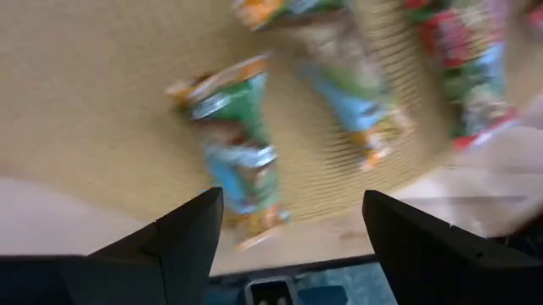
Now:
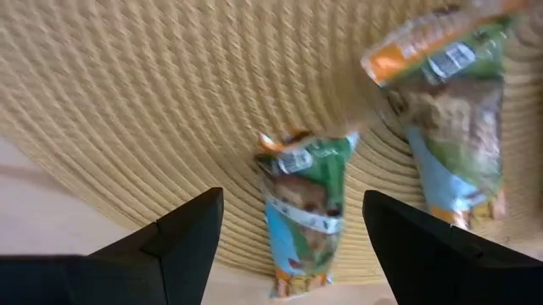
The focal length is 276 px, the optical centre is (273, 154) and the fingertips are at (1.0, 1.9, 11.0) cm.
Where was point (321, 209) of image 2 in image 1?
[246, 143]
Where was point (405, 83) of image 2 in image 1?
[278, 21]
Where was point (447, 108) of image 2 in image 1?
[320, 36]
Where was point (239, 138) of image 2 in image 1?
[160, 99]
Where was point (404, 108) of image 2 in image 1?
[286, 43]
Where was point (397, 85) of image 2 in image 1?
[272, 25]
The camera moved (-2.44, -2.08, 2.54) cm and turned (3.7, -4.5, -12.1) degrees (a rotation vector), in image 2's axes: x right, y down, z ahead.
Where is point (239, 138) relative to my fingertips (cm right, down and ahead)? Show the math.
In image 1: (160, 99)
Lens distortion: small
With the camera's turn undone = (160, 99) rotated by (-3.7, 4.5, 12.1) degrees = (197, 99)
Disparity in x = 197 − 239 = -42 px
Pixels from centre = 197 − 273 = -76 px
Depth = (focal length × move right − pixels from centre × move ahead) / disparity = (276 × (-2.44) − (-76) × 2.54) / (-42) = (-673.44 − (-193.04)) / (-42) = -480.4 / (-42) = 11.4 cm
Right of the camera = (x − centre x) × depth / focal length = (239 − 273) × 11.4 / 276 = -1.4 cm
Down from the camera = (y − centre y) × depth / focal length = (138 − 154) × 11.4 / 276 = -0.7 cm
From the fingertips = (right, down, depth) − fingertips = (-1.4, -0.7, 11.4) − (1.0, 1.9, 11.0) = (-2.4, -2.6, 0.4) cm
Would closing now pinch that exact spot? no
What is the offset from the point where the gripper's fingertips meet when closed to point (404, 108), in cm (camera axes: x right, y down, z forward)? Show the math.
In image 1: (286, 43)
Lens distortion: small
With the camera's turn undone = (286, 43) rotated by (-3.7, 4.5, 12.1) degrees = (328, 69)
Disparity in x = 328 − 404 = -76 px
Pixels from centre = 328 − 273 = 55 px
Depth = (focal length × move right − pixels from centre × move ahead) / disparity = (276 × (-2.44) − 55 × 2.54) / (-76) = (-673.44 − 139.7) / (-76) = -813.14 / (-76) = 10.7 cm
Right of the camera = (x − centre x) × depth / focal length = (404 − 273) × 10.7 / 276 = 5.1 cm
Down from the camera = (y − centre y) × depth / focal length = (108 − 154) × 10.7 / 276 = -1.8 cm
From the fingertips = (right, down, depth) − fingertips = (5.1, -1.8, 10.7) − (1.0, 1.9, 11.0) = (4.1, -3.7, -0.3) cm
Would closing now pinch that exact spot? no
